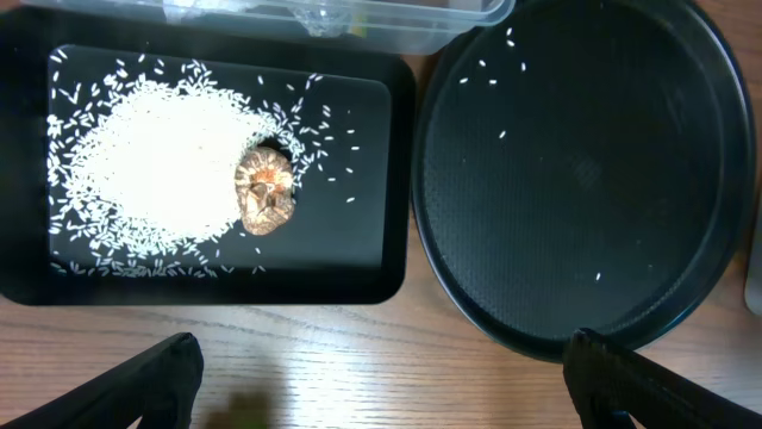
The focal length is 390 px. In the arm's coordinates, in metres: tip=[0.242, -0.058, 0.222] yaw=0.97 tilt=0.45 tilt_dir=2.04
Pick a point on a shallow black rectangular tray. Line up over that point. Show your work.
Shallow black rectangular tray: pixel (335, 254)
Going straight down, the gripper lands at: (318, 238)
Gap right in the picture ≈ 0.014 m
Gap up in the picture ≈ -0.013 m
Picture right, in the arm's axes = (cos(yaw), sin(yaw)) = (cos(0.97), sin(0.97)) = (0.565, 0.825)
Picture up, in the arm's axes = (-sin(yaw), cos(yaw)) = (-0.825, 0.565)
Move = gap right × picture right + gap up × picture up = 0.014 × (0.565, 0.825) + (-0.013) × (-0.825, 0.565) = (0.019, 0.004) m
New position = tip + move = (0.242, -0.058) + (0.019, 0.004) = (0.261, -0.054) m
Length of the move = √(0.019² + 0.004²) = 0.019 m
Already lined up (within 0.02 m)? 0.019 < 0.02, so yes
